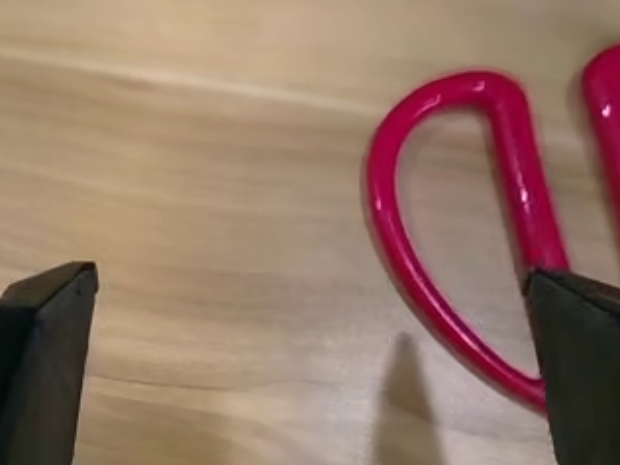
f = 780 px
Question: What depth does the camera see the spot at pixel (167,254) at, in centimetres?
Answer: 18.4 cm

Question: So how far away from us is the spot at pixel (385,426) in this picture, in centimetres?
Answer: 17.4 cm

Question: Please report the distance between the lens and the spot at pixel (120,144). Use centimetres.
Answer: 19.2 cm

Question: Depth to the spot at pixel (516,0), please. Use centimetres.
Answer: 20.7 cm

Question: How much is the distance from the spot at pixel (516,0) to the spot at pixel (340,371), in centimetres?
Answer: 10.8 cm

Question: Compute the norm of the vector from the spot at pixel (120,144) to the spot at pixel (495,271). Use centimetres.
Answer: 9.6 cm

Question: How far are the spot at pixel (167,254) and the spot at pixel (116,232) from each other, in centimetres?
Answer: 1.4 cm

